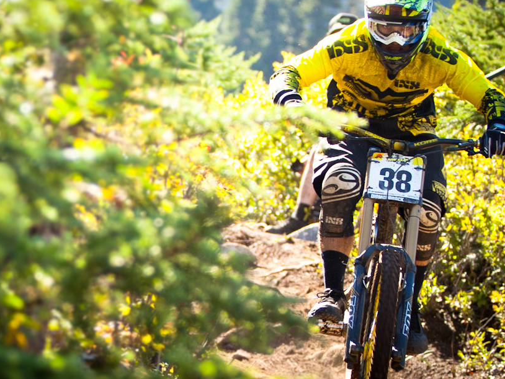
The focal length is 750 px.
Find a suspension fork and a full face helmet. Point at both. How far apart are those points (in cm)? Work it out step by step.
Suspension fork: at (406, 291), depth ≈ 254.9 cm
Full face helmet: at (397, 15), depth ≈ 272.8 cm
Offset in the image plane ≈ 97.0 cm
Depth offset = 272.8 - 254.9 = 17.9 cm
Straight-line distance = √(offset in the image plane² + depth offset²) = √(97.0² + 17.9²) = 98.6 cm
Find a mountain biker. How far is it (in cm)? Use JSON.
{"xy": [393, 110], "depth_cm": 300.6}
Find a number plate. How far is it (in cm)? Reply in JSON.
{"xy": [395, 177], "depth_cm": 264.9}
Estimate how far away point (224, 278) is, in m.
1.97
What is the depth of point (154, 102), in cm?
180.8
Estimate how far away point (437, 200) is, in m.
2.75
